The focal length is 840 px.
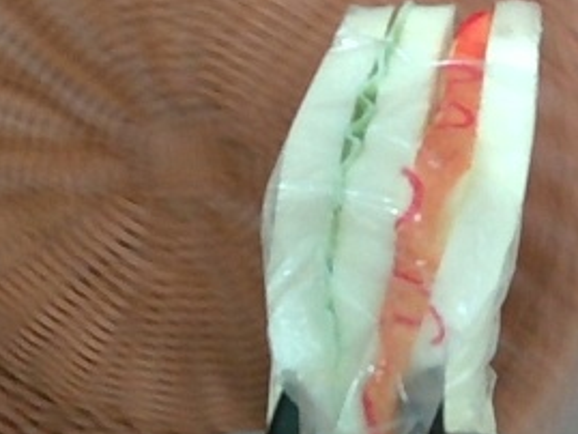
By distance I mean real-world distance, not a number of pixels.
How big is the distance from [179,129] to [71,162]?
40 millimetres

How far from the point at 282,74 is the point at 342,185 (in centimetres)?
14.9

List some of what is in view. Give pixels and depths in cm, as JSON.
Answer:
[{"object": "sandwich", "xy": [402, 250], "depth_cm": 14.4}, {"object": "basket", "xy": [22, 78], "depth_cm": 30.9}]

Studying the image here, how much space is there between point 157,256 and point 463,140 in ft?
0.60

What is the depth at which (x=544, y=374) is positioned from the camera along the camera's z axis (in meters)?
0.26

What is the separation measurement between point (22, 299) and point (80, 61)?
0.09m

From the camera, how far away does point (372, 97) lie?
16.0 centimetres

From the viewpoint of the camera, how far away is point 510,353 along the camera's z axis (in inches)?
10.59

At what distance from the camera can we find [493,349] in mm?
143

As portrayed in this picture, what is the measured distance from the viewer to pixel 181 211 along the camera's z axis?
1.017ft

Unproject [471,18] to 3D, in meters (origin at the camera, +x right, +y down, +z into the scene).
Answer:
(0.039, -0.042, 0.170)

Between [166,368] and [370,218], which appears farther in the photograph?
[166,368]

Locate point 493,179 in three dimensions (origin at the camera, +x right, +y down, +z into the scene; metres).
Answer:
(0.037, -0.007, 0.148)

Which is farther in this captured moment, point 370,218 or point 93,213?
point 93,213

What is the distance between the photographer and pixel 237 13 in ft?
0.95

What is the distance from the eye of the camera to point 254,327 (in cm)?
31.5

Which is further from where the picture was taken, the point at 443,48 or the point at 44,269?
the point at 44,269

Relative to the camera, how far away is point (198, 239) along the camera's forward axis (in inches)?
12.25
